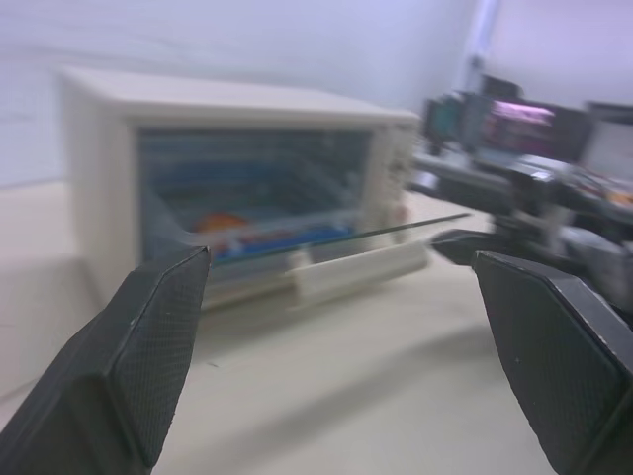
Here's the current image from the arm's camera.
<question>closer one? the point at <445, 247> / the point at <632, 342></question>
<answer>The point at <632, 342></answer>
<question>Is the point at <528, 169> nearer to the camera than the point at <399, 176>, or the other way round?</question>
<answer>The point at <528, 169></answer>
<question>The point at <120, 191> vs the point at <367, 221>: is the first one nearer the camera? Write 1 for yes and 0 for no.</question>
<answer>1</answer>
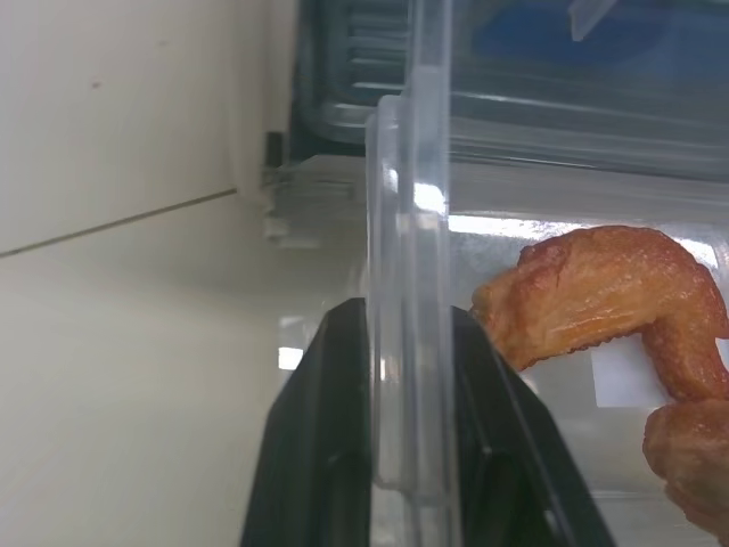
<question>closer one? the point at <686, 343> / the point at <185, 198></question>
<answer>The point at <686, 343></answer>
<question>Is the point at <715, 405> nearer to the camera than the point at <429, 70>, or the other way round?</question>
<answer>The point at <429, 70></answer>
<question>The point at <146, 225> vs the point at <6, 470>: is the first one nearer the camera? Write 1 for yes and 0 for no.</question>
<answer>0</answer>
